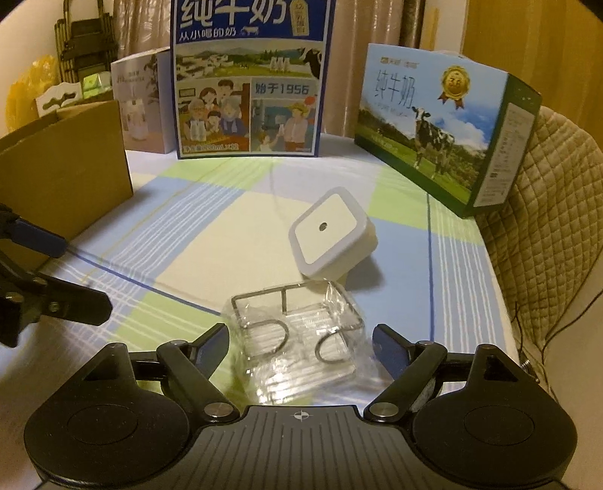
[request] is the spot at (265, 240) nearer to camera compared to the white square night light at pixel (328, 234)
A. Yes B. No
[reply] B. No
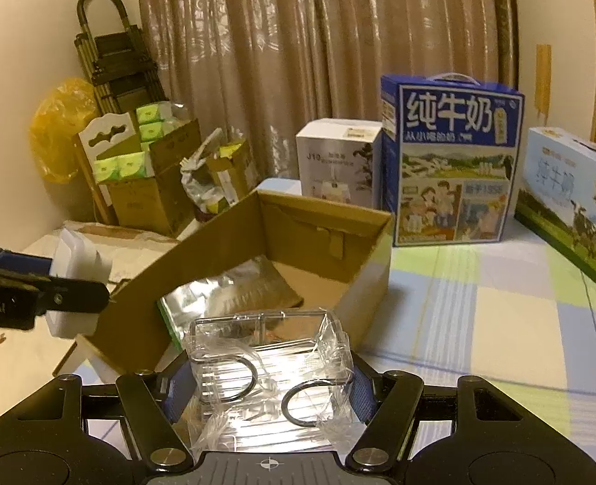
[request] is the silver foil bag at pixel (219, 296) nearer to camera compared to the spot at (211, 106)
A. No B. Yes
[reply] B. Yes
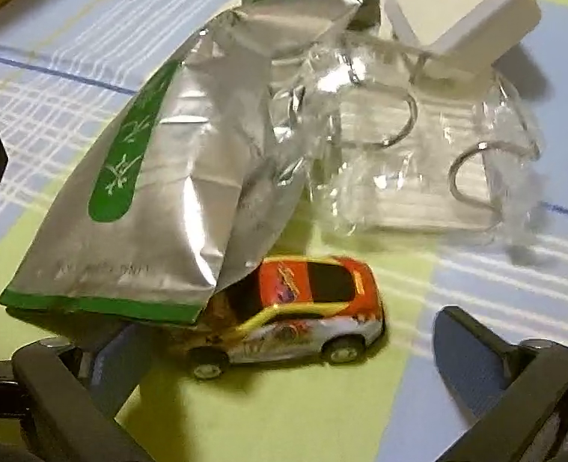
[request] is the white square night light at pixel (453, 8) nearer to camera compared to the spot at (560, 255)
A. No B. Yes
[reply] A. No
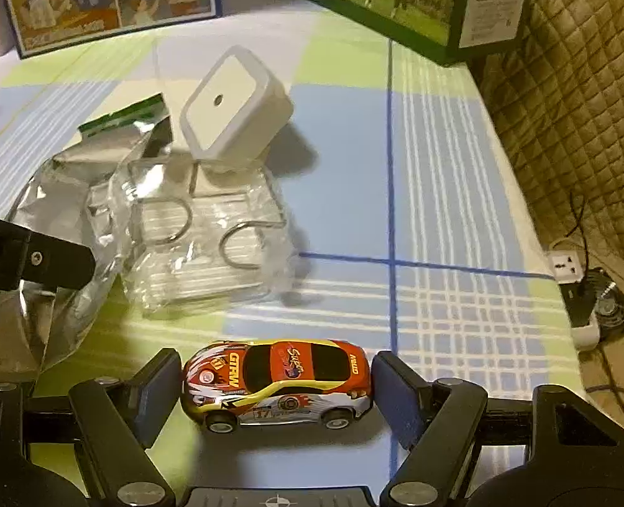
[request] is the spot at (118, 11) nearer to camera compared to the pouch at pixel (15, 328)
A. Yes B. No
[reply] B. No
